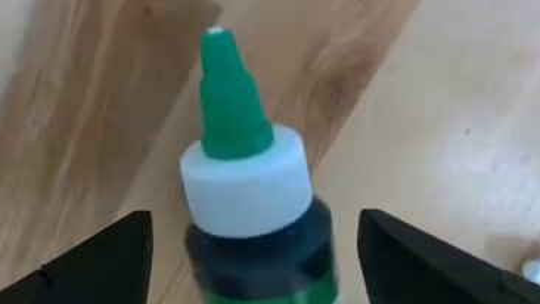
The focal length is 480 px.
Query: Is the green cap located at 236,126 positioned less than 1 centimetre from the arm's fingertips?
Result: no
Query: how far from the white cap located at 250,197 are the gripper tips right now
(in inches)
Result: about 0.7 inches
